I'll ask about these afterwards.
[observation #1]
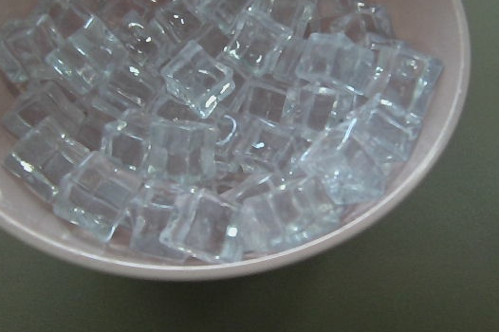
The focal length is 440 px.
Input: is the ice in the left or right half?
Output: left
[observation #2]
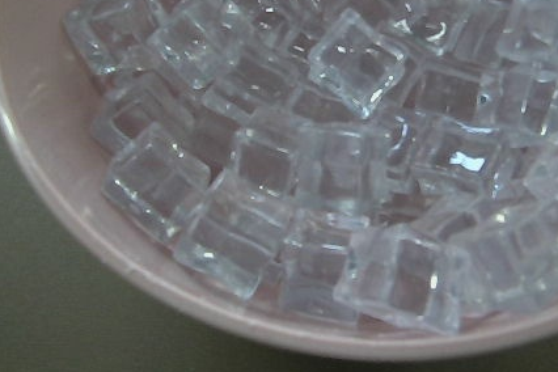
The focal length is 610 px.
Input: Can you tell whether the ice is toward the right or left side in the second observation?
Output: right
